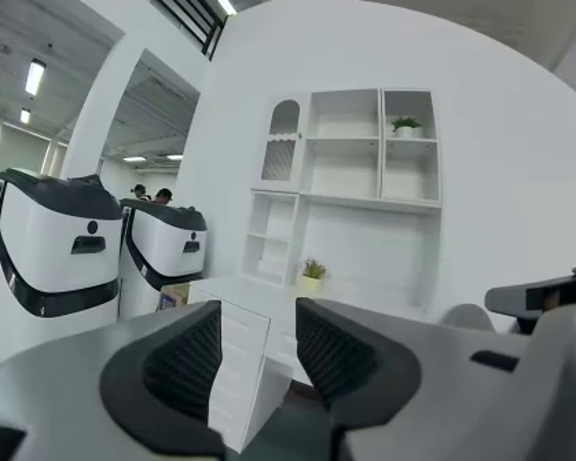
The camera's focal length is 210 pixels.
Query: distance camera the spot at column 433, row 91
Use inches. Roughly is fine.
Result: 33 in
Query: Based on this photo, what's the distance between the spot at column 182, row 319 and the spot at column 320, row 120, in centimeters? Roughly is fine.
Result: 147 cm
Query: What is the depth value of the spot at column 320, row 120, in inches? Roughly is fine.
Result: 51 in
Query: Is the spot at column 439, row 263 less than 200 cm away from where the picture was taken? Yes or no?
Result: yes
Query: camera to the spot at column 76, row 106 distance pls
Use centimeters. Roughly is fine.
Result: 205 cm
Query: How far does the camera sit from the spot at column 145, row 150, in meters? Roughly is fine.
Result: 4.17 m
